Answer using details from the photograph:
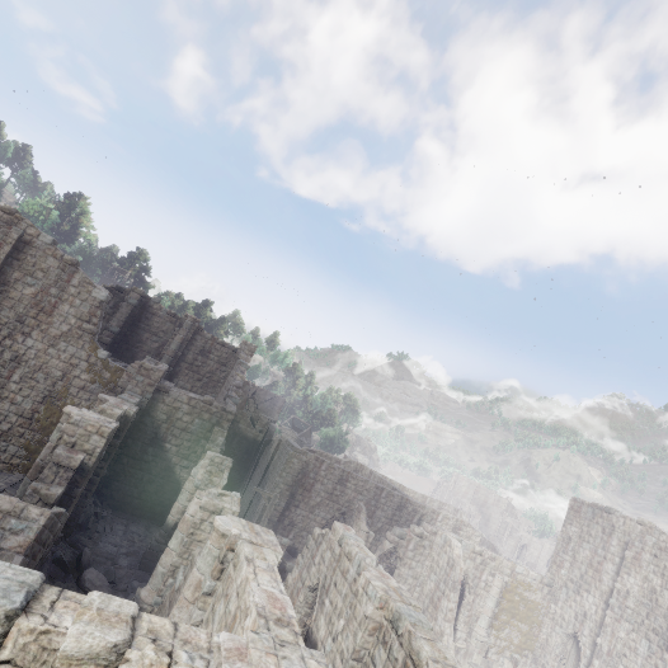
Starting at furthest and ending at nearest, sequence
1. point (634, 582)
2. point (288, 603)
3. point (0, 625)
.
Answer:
point (634, 582) > point (288, 603) > point (0, 625)

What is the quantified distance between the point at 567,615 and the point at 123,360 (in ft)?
117

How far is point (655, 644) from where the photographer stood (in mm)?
20975

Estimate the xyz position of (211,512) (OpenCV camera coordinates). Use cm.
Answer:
(-422, 619, 1379)

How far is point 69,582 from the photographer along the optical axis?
14.0 meters

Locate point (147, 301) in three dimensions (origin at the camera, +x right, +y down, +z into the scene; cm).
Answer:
(-1446, -239, 3180)

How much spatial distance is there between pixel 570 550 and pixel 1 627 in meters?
33.1

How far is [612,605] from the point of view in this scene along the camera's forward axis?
23376mm

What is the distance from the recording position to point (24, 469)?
20.8m

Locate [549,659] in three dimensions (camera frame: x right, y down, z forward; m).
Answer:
(14.04, 21.32, 25.62)

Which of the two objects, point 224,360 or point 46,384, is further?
point 224,360

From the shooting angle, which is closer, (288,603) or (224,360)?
(288,603)

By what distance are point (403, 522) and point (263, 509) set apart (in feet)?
33.5

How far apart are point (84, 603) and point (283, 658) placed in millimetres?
2648

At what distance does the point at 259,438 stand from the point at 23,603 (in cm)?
3725

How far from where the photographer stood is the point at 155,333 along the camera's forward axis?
104ft

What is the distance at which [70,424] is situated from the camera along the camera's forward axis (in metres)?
12.7

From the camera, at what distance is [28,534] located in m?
9.53

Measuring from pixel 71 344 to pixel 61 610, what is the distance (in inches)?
814

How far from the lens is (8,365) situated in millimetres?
20885

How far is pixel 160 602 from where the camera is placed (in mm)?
13113

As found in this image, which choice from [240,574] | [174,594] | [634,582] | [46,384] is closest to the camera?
[240,574]

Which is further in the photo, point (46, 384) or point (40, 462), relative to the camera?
point (46, 384)
